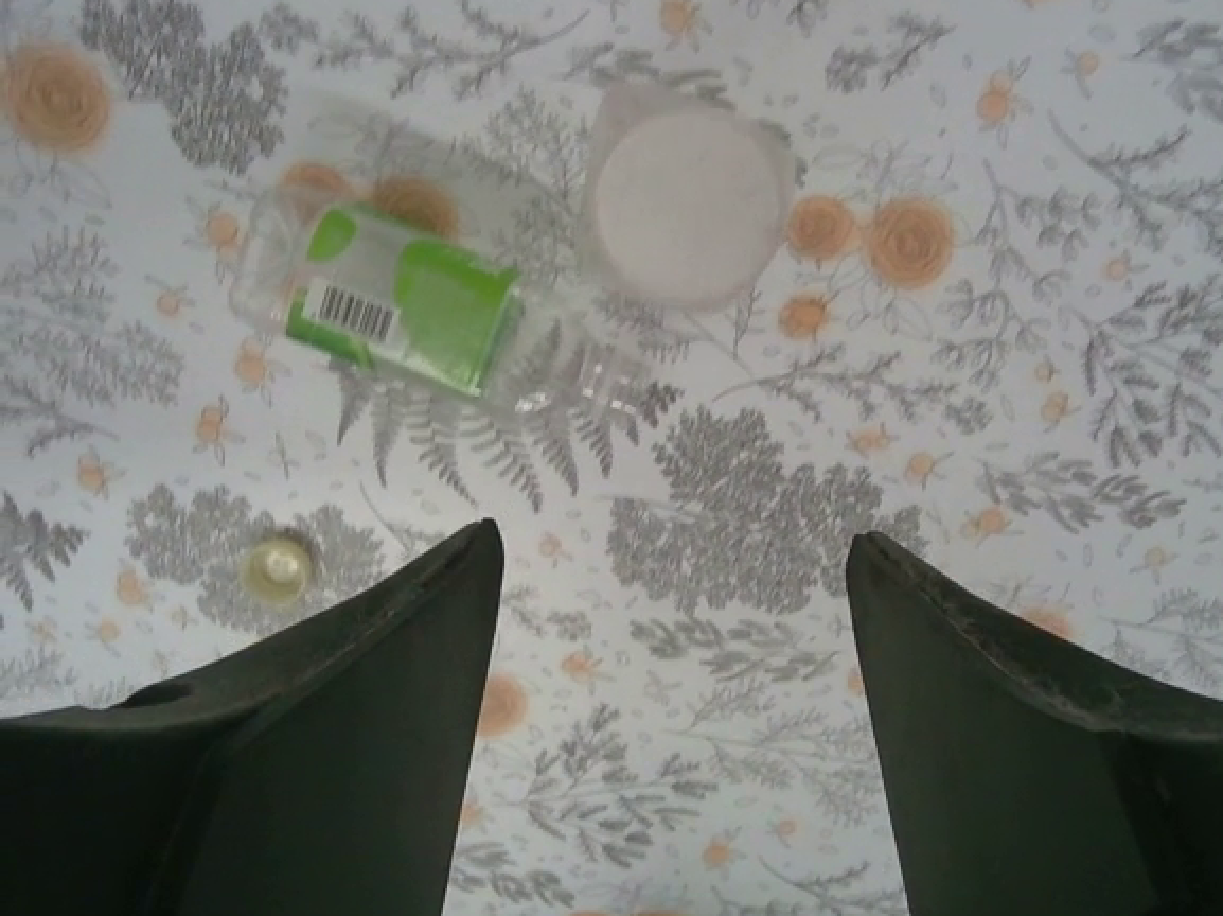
I need the width of the green label located at [393, 300].
[a] 11.6 centimeters [b] 4.5 centimeters [c] 18.8 centimeters [d] 7.2 centimeters
[d]
How much jaw opening does the pale yellow-green bottle cap located at [276, 571] require?
[a] 3.4 centimeters [b] 1.9 centimeters
[a]
In the actual world, the pale yellow-green bottle cap located at [276, 571] is how far from the green label located at [393, 300]?
[a] 10.9 centimeters [b] 6.9 centimeters [c] 27.2 centimeters [d] 17.2 centimeters
[d]
